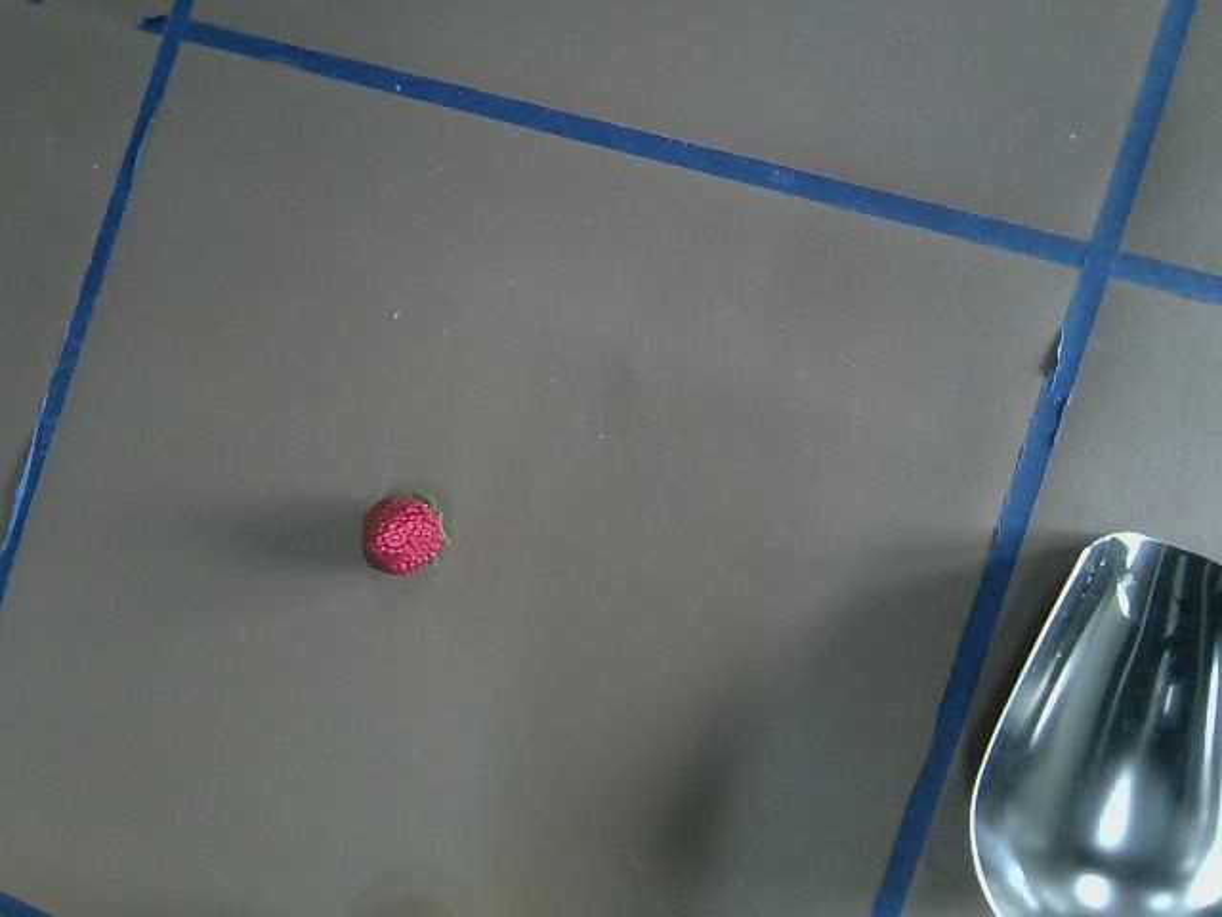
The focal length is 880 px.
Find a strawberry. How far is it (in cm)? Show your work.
Location: (401, 532)
Edges: (361, 535), (445, 535)
Size in pixels = 445 - 361 = 84 px
Physical size ≈ 3.3 cm
Distance from the camera = focal length × physical size / size in pixels = 880 × 3.3 / 84 = 34.6 cm
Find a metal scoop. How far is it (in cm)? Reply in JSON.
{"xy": [1108, 747], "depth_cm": 30.2}
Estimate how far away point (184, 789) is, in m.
0.38
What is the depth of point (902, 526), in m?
0.34
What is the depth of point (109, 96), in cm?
40.3
